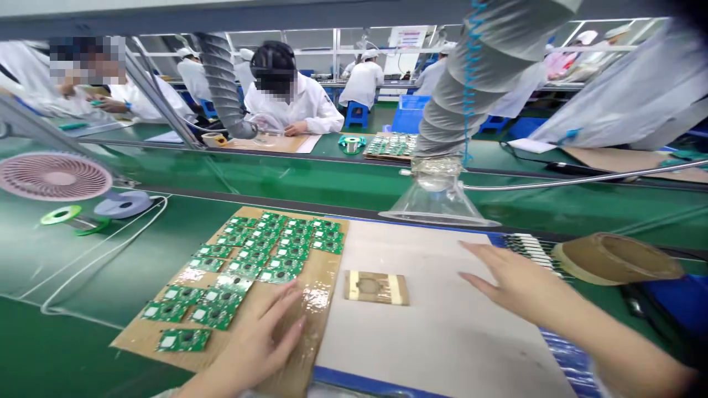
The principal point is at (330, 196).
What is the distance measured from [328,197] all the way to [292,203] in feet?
1.199

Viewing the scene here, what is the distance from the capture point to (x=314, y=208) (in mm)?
464

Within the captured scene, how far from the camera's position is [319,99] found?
90.6 centimetres

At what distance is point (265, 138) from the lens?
88.5cm

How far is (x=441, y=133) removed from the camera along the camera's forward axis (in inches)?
10.01

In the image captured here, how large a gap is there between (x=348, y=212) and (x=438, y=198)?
20.7 centimetres

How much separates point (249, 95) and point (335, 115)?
0.502m

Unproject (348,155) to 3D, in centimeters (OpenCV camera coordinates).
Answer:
(8.5, -25.2, 80.6)

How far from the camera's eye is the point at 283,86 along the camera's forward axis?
0.825m

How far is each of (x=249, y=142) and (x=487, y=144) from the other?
1.200 metres

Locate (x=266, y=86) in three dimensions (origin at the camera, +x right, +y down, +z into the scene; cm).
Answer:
(-29.9, -68.1, 80.0)

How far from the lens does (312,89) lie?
0.890 meters

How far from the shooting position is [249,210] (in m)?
0.470

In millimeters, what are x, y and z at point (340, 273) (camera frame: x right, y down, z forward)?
(19, 202, 338)

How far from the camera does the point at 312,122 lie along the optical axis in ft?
3.042

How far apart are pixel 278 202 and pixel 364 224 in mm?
246

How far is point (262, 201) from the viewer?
479 mm
